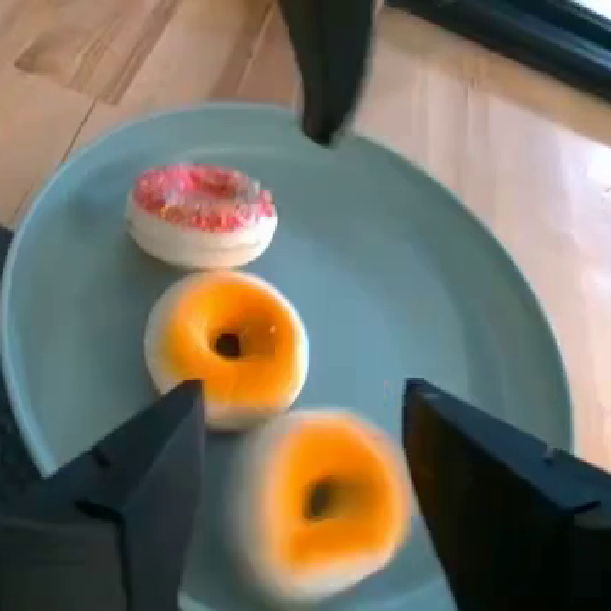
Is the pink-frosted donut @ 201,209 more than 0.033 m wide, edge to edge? yes
